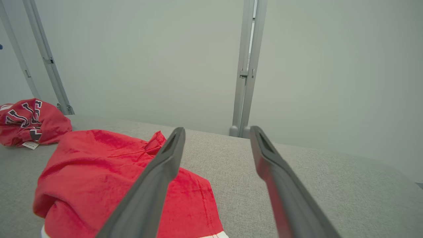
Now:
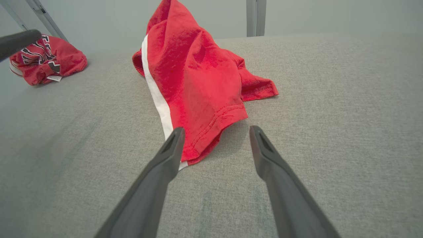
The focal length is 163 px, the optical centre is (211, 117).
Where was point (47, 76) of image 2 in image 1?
[23, 142]
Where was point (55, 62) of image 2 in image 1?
[37, 130]
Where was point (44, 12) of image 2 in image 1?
[52, 63]
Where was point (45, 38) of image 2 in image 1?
[38, 103]
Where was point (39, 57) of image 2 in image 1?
[23, 121]
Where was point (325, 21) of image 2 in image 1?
[299, 127]
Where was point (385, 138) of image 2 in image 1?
out of view
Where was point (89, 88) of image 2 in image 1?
hidden
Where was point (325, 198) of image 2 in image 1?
out of view
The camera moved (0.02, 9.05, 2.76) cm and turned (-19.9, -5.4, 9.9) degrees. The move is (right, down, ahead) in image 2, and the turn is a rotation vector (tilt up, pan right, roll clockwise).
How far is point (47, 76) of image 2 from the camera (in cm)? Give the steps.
Same point in image 1: (23, 142)
Lens distortion: too large to triangulate
Estimated depth ≈ 36.0 cm
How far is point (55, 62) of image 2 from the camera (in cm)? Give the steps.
Same point in image 1: (37, 130)
Lens distortion: too large to triangulate
Estimated depth ≈ 35.2 cm
